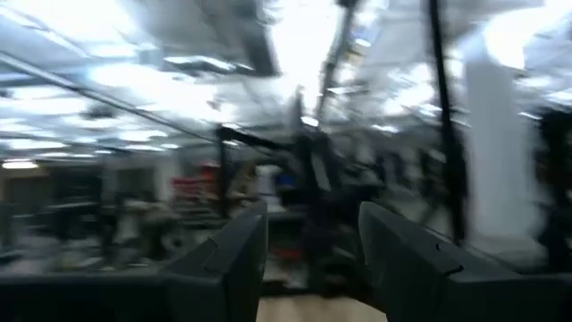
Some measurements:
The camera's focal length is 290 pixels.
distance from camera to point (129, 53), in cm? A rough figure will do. approximately 344 cm
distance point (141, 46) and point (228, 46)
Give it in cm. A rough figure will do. approximately 105 cm
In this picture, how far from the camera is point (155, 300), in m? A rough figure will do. approximately 0.04 m
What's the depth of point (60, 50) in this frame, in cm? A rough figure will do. approximately 336 cm
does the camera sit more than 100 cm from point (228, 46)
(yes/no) yes
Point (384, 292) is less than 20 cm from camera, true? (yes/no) yes
